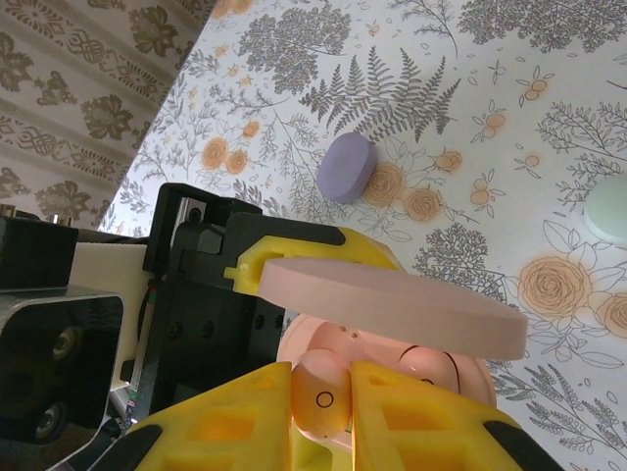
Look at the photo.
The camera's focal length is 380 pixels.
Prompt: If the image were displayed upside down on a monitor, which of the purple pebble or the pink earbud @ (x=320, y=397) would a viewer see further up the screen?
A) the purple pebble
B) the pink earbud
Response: B

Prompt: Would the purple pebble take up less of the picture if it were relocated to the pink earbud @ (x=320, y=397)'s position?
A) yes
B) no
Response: B

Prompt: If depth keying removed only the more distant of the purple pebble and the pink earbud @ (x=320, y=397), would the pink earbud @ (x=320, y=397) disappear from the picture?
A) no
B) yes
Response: A

